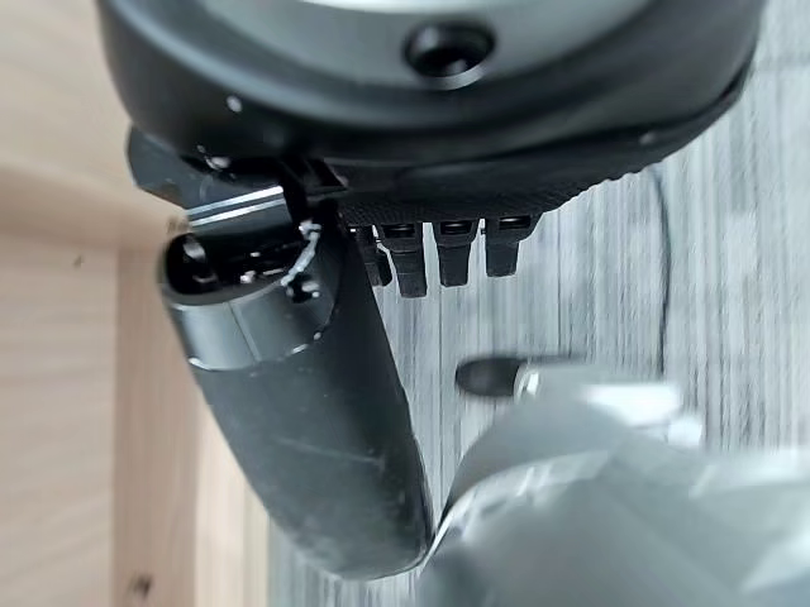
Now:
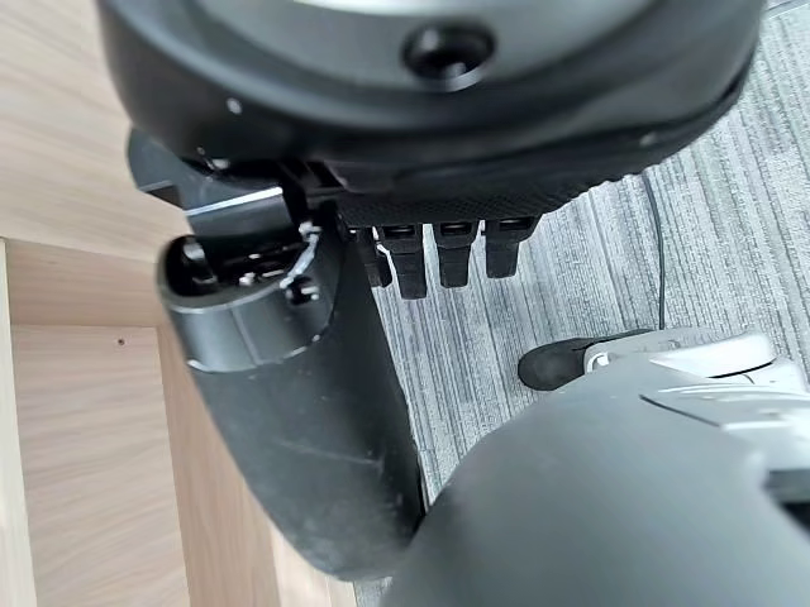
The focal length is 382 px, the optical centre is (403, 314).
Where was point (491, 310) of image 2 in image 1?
[444, 308]
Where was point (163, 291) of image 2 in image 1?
on the gripper
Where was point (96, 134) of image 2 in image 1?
[56, 71]
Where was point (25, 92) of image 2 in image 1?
out of view
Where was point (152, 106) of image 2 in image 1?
on the gripper
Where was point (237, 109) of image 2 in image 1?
on the gripper
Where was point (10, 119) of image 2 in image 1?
out of view
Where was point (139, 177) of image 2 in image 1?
on the gripper
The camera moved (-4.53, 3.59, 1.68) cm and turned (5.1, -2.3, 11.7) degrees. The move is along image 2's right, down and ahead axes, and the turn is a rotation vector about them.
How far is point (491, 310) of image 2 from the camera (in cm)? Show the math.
Match in image 1: (444, 308)
Lens distortion: small
Corrected for the turn = (444, 308) rotated by (-5.1, 2.3, -11.7) degrees = (461, 332)
Shift in x = 461 - 491 = -30 px
Pixels from centre = 461 - 403 = 58 px
Depth = (focal length × move right - pixels from centre × move ahead) / shift = (382 × (-4.53) - 58 × 1.68) / (-30) = (-1730.46 - 97.44) / (-30) = -1827.9 / (-30) = 60.9 cm
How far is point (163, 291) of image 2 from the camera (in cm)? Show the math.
Match in image 1: it moves with the camera, so can't triangulate
Depth by eye ≈ 6.5 cm
